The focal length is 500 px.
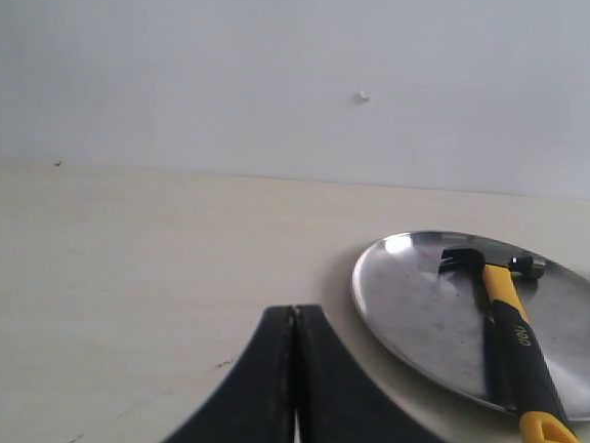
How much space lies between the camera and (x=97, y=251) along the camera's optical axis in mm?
504

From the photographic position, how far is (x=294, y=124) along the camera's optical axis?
0.68 m

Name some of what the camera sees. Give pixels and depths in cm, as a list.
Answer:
- plate (422,312): 46.5 cm
- hammer (514,349): 37.8 cm

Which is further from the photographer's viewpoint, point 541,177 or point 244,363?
point 541,177

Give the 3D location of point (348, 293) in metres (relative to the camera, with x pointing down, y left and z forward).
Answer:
(0.069, -0.051, 0.484)

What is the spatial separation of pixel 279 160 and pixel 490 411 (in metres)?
0.43

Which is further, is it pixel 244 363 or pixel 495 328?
pixel 495 328

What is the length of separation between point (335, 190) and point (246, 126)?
0.15 m

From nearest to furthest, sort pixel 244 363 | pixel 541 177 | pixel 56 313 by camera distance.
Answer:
1. pixel 244 363
2. pixel 56 313
3. pixel 541 177

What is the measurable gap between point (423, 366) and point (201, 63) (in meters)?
0.45

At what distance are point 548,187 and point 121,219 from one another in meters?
0.60

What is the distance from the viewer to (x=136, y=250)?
1.682 feet

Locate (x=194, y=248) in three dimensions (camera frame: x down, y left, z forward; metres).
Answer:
(0.028, 0.105, 0.526)

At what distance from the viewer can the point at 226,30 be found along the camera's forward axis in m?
0.61

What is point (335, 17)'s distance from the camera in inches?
24.11

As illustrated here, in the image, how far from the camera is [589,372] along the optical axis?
413 mm

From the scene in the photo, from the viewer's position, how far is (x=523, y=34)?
63.5 centimetres

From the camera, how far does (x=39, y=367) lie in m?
0.36
